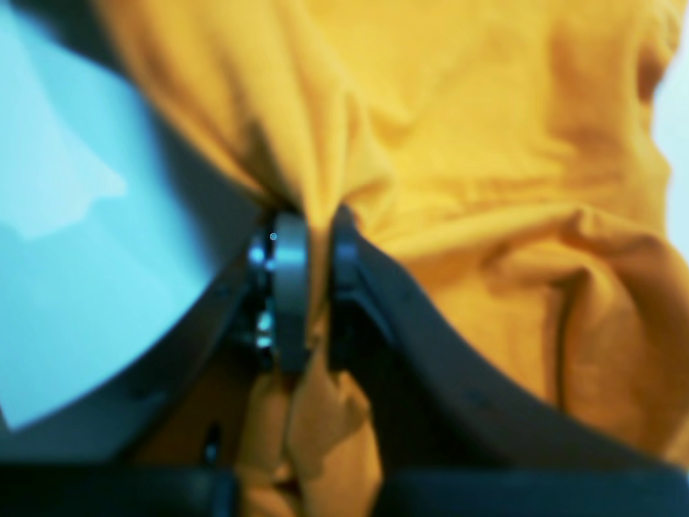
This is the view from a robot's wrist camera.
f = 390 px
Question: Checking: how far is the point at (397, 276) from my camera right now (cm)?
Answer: 8.9

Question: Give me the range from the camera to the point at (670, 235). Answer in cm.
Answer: 22.0

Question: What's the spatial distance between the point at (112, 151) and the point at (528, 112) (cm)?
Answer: 18.5

